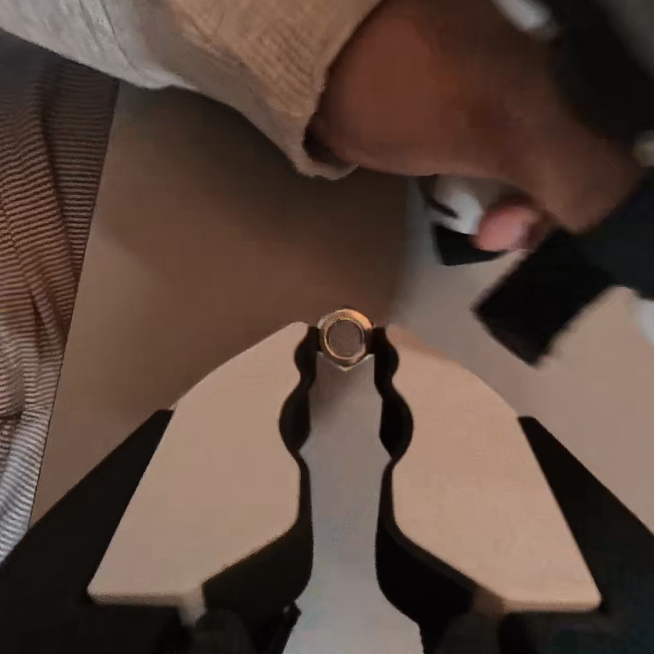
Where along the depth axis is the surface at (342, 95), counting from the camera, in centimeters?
About 13.2 centimeters.
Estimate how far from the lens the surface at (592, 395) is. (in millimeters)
About 212 millimeters.
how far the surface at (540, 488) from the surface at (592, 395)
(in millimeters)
About 158 millimeters.
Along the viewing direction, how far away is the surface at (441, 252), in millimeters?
About 188 millimeters.
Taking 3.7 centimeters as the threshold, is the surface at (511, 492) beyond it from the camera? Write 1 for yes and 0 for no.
1
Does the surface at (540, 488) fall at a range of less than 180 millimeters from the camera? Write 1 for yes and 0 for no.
1
